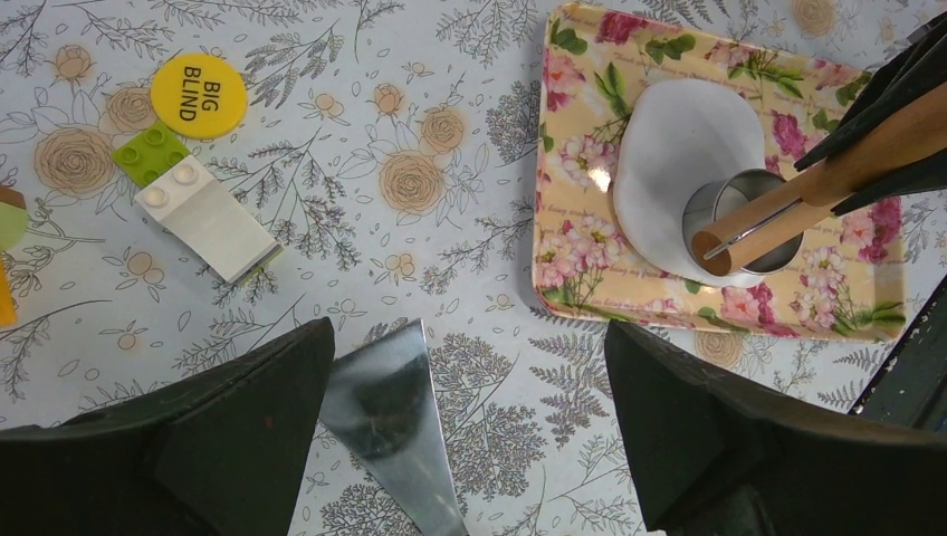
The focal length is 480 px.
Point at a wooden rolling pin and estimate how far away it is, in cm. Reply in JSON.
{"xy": [909, 136], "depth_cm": 20.3}
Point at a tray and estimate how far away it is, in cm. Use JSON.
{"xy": [833, 298], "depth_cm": 35.8}
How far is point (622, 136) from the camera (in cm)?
33.2
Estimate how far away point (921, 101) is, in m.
0.202
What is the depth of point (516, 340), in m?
0.303
